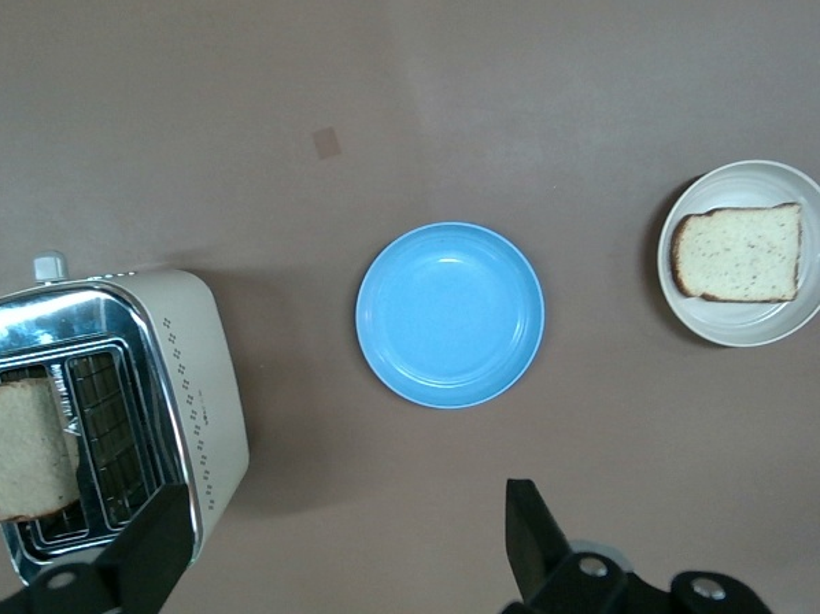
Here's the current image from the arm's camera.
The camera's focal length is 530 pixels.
How should the gripper move sideways to line up with the blue plate located at (450, 299): to the left or to the right? right
Is the toaster farther from the gripper's fingertips than 20 cm, taking the shortest straight path? yes
Which vertical direction in the frame moves the gripper toward the blue plate located at (450, 299)? up
